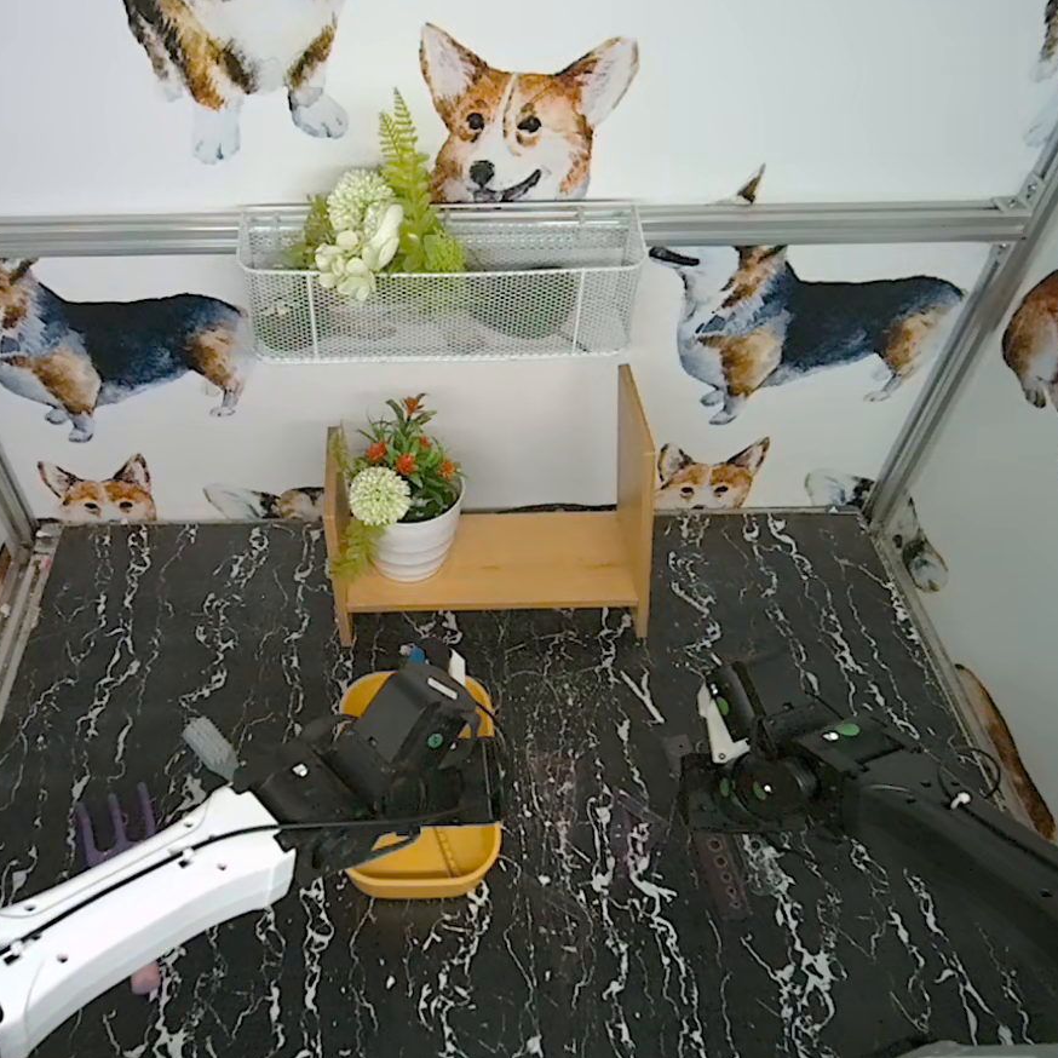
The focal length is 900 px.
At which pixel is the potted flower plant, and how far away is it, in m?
(403, 492), 0.949 m
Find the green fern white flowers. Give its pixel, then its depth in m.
(364, 226), 0.807 m
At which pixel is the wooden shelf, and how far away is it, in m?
(499, 562), 1.091 m
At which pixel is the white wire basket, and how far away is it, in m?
(328, 281), 0.844 m
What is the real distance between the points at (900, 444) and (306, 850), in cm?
101.5
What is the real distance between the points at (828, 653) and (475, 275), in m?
0.62
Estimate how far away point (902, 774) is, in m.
0.60
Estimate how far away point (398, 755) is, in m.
0.59
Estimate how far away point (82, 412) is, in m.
1.13
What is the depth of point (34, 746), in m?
1.02
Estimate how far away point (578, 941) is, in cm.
87.5
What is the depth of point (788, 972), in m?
0.86
